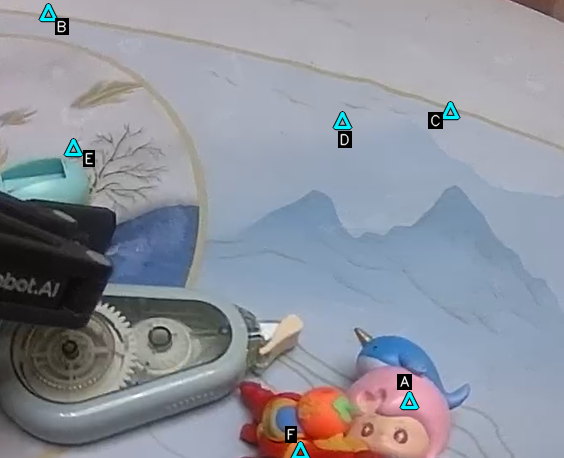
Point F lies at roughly 160 mm from the camera.
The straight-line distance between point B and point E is 118 mm.
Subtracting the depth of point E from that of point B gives 66 mm.
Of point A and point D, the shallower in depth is point A.
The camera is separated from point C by 320 mm.
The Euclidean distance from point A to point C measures 197 mm.
